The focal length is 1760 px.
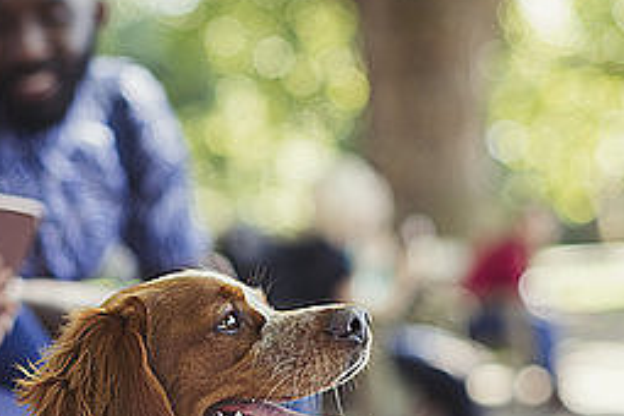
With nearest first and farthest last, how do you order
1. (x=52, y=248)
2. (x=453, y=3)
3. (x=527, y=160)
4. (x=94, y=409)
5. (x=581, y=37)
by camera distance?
(x=94, y=409), (x=52, y=248), (x=453, y=3), (x=581, y=37), (x=527, y=160)

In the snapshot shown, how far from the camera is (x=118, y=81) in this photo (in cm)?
420

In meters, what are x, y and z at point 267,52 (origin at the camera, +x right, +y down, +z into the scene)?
(-0.51, -1.79, 20.27)

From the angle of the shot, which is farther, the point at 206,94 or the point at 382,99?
the point at 206,94

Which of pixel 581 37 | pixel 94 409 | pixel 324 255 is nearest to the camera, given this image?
pixel 94 409

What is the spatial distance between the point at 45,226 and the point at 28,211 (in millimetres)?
906

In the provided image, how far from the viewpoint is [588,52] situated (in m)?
26.5

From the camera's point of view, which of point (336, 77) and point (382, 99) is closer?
point (382, 99)

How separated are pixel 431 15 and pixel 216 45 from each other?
6.19m

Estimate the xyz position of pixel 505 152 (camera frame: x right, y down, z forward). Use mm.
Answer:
(3736, -1064, 34428)

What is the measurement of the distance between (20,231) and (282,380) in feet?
3.24

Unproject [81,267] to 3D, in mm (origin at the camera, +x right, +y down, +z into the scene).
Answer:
(-543, 142, 4137)

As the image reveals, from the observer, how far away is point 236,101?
25.1m

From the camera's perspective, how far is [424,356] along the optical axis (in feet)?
28.2

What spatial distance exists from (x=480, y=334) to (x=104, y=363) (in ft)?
38.4

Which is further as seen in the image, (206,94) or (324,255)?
(206,94)

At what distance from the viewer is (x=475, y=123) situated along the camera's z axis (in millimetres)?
12744

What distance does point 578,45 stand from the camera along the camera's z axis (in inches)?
1049

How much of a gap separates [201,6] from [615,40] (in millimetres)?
9835

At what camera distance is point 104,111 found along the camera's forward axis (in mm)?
4147

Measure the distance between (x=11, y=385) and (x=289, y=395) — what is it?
3.60 ft

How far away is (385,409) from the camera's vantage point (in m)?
8.29

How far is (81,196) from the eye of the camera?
412 centimetres
